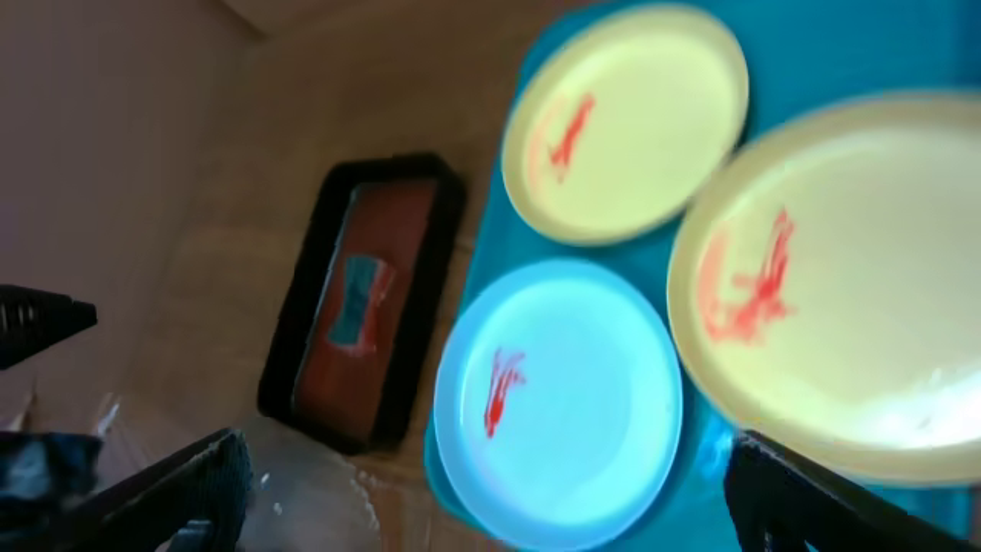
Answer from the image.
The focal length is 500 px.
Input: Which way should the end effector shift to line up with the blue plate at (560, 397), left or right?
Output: right
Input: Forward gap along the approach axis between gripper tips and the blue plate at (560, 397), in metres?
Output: 0.200 m
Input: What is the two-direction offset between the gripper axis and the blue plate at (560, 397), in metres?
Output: right: 0.049 m / down: 0.145 m
